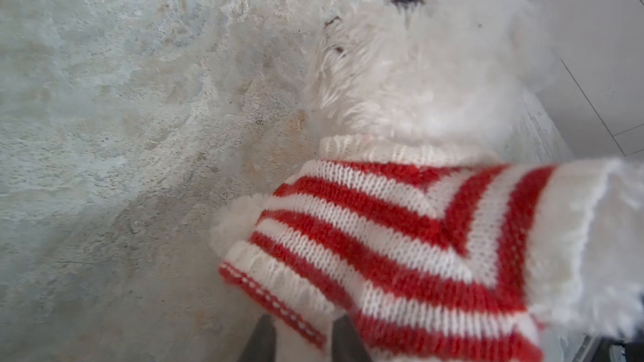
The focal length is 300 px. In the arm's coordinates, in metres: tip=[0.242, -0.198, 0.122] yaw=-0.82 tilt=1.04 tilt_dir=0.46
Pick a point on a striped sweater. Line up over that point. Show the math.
Striped sweater: pixel (398, 243)
Where the gripper would land: (216, 334)
Offset right in the picture ≈ 0.023 m
Offset up in the picture ≈ 0.023 m
Picture right, in the arm's axes = (cos(yaw), sin(yaw)) = (cos(-0.82), sin(-0.82)) = (0.682, -0.731)
Picture up, in the arm's axes = (-sin(yaw), cos(yaw)) = (0.731, 0.682)
Move = offset right × picture right + offset up × picture up = 0.023 × (0.682, -0.731) + 0.023 × (0.731, 0.682) = (0.032, -0.001) m
Target = tip + move = (0.242, -0.198) + (0.032, -0.001) = (0.274, -0.199) m
Length of the move = √(0.032² + (-0.001)²) = 0.032 m
Lined up before the move (within 0.02 m)? 0.032 ≥ 0.02, so no
